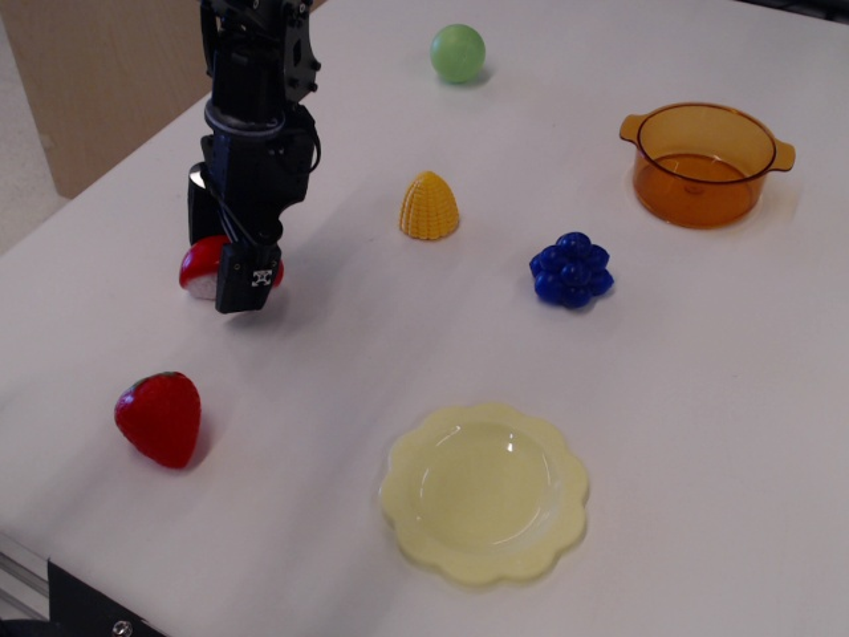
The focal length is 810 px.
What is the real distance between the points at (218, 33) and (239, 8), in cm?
6.5
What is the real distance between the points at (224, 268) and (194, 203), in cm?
6.0
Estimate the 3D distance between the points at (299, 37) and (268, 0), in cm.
3.3
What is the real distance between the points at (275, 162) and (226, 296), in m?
0.079
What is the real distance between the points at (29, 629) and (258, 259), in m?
0.214
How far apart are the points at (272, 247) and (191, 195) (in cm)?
7.6
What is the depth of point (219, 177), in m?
0.430
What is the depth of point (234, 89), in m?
0.393
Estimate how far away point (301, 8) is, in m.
0.370
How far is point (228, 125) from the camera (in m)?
0.400
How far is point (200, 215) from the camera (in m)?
0.480
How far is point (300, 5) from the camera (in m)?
0.368
